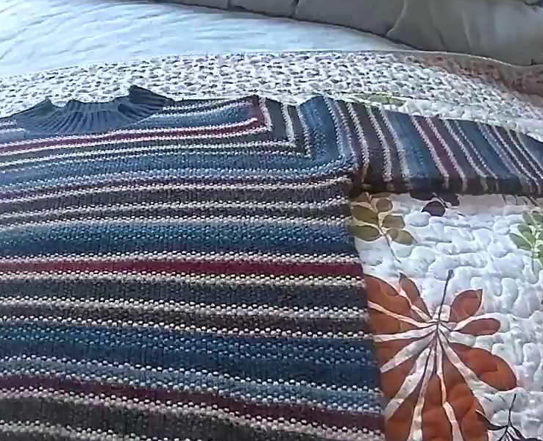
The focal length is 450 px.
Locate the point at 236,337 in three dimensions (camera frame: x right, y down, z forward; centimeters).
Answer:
(-2.2, 7.7, 28.7)

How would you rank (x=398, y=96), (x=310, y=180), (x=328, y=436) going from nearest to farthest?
(x=328, y=436), (x=310, y=180), (x=398, y=96)

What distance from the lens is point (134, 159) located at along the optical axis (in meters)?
0.428

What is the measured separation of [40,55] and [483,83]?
0.796 meters

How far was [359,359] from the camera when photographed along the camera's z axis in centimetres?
28.2

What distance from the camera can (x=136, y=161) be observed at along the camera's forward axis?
0.425 metres

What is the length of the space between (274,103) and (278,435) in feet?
1.323

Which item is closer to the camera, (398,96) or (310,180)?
(310,180)

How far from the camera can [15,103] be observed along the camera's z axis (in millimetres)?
575

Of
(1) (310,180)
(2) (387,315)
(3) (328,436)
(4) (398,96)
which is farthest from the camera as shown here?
(4) (398,96)

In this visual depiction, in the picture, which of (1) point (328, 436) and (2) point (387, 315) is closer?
(1) point (328, 436)

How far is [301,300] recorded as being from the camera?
0.312m

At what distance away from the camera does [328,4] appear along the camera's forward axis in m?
0.843

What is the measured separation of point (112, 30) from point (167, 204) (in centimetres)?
64.2

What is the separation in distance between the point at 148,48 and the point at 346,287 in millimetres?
612

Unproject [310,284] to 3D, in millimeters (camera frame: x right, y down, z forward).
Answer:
(28, 45, 324)

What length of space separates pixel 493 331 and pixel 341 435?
0.183 metres

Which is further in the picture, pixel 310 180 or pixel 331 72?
pixel 331 72

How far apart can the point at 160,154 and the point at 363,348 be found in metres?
0.270

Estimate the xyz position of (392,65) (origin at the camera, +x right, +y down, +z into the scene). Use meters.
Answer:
(0.205, -0.261, 0.699)

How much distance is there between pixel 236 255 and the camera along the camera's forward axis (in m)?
0.338

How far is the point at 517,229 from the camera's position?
443 mm

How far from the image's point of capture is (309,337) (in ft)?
0.959
